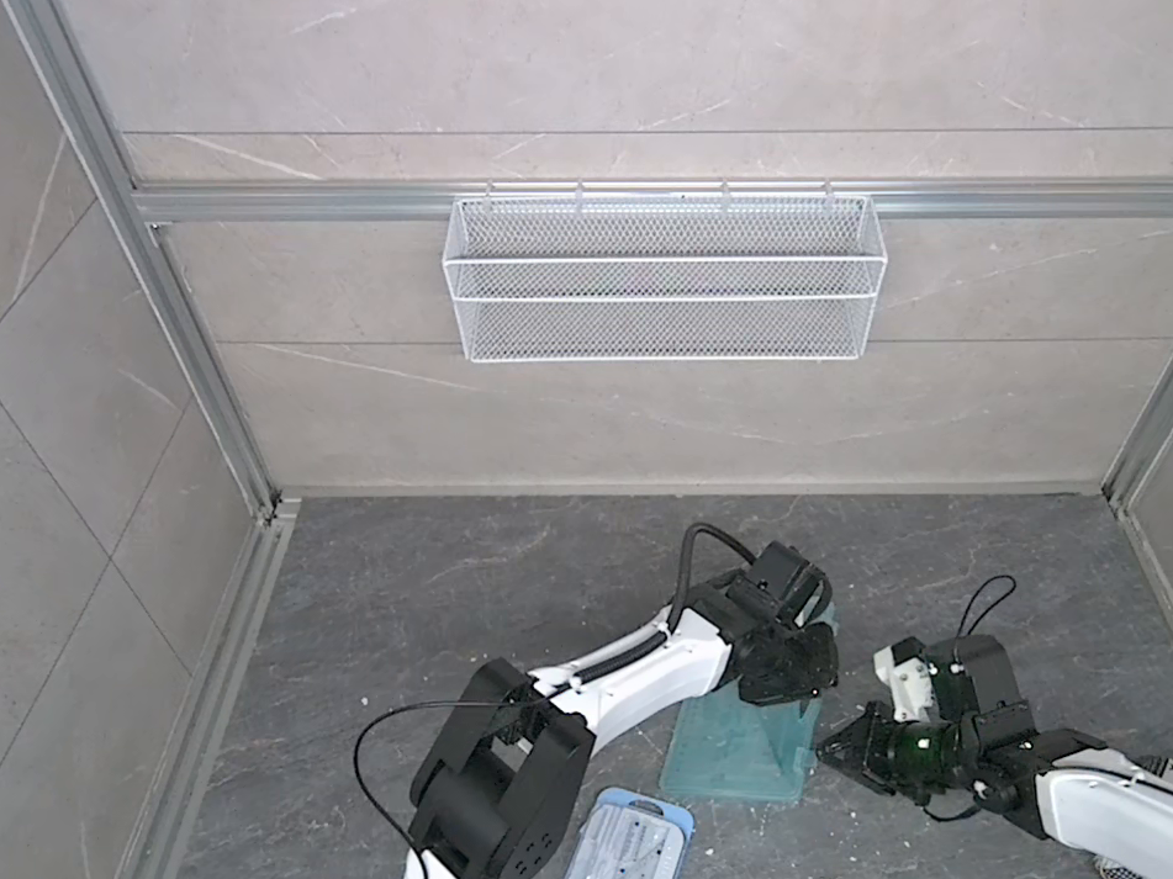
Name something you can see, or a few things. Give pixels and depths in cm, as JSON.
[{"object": "white wire mesh basket", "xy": [729, 291], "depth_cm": 90.2}]
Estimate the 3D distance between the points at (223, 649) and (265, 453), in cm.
27.9
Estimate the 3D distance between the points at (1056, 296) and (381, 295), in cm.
78.1
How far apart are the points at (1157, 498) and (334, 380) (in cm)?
111.4
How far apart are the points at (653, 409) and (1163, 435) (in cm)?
66.6
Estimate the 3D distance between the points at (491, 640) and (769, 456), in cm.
45.1
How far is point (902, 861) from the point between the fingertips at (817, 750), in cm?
14.4
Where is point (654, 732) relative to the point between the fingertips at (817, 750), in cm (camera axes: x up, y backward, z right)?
-0.1, -10.1, -16.1
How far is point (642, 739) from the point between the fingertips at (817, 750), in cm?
20.2
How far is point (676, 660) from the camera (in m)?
0.673
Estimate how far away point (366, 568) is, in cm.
115.1
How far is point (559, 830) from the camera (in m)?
0.595
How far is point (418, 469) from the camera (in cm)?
125.4
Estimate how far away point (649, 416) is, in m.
1.179
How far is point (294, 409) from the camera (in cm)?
116.7
